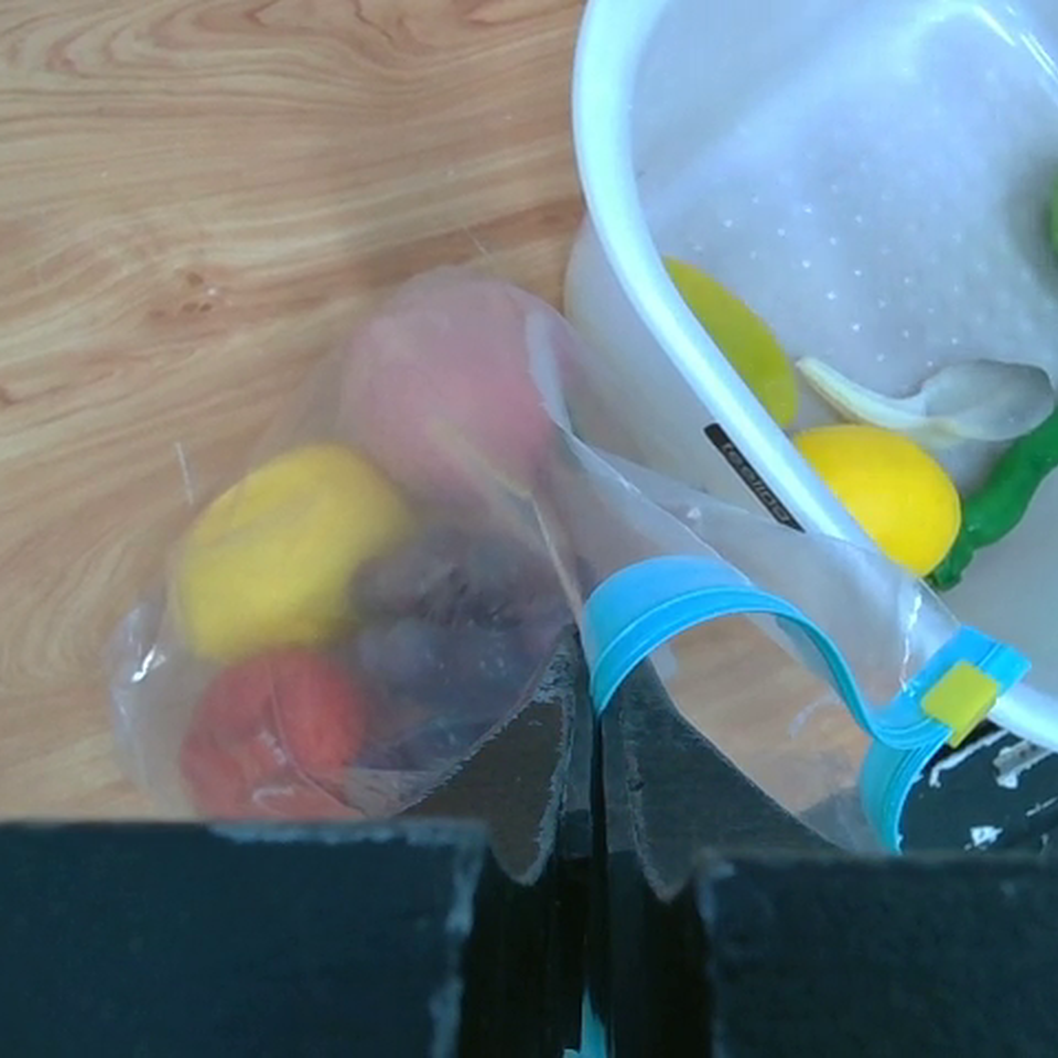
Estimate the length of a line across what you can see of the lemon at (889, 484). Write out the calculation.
True size ≈ 6.4 cm
Edges: (841, 426), (947, 553)
Size in the image = √((947 - 841)² + (553 - 426)²) = 165 px
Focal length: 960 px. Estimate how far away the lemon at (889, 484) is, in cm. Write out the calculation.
Distance from the camera = focal length · true size / size in the image = 960 · 6.4 / 165 = 37.2 cm
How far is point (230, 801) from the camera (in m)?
0.284
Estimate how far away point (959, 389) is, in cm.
40.9
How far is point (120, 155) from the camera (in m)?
0.349
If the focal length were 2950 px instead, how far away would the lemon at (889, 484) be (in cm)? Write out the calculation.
Distance from the camera = focal length · true size / size in the image = 2950 · 6.4 / 165 = 114.4 cm
